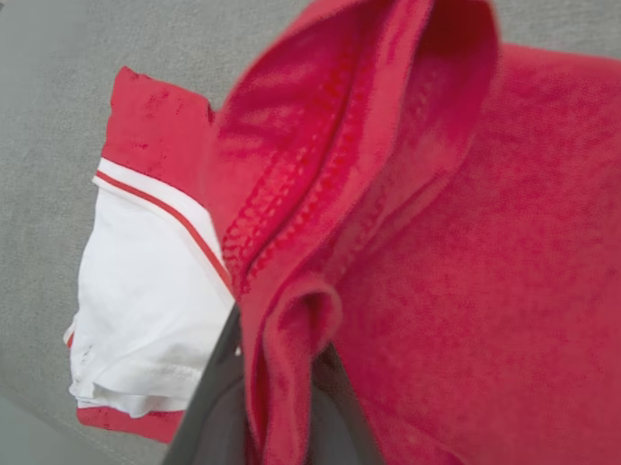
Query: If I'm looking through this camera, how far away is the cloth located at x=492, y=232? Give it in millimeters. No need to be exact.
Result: Approximately 162 millimeters
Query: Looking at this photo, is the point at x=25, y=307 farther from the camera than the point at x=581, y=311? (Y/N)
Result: Y
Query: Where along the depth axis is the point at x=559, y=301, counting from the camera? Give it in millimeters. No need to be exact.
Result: Approximately 149 millimeters
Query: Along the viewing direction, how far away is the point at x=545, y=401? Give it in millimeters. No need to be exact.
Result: Approximately 143 millimeters
